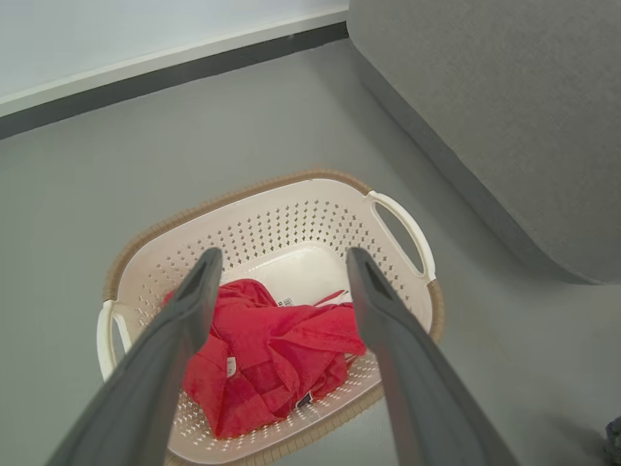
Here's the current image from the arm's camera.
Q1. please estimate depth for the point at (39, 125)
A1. 508 millimeters

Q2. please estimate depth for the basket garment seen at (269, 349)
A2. 339 millimeters

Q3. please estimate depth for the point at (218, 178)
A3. 522 millimeters

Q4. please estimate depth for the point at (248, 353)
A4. 353 millimeters

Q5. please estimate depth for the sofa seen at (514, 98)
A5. 364 millimeters

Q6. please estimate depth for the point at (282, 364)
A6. 329 millimeters

